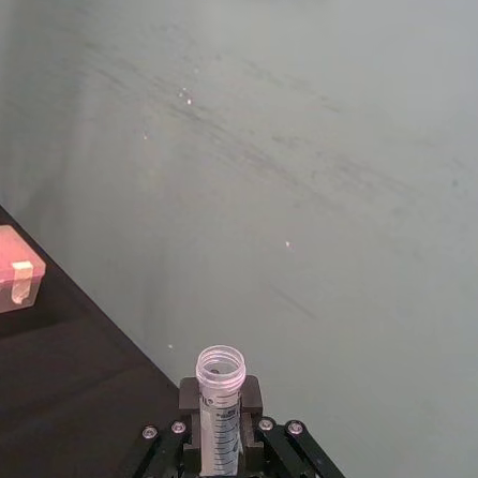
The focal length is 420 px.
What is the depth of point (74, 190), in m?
1.044
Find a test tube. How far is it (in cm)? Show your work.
Position in the image: (221, 370)
Edge pixels: (200, 410), (239, 410)
Apparent size = 239 - 200 = 39 px
True size: about 1.3 cm
Depth = focal length * true size / apparent size = 420 * 1.3 / 39 = 14.0 cm
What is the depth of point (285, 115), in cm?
68.7
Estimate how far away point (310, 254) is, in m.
0.689
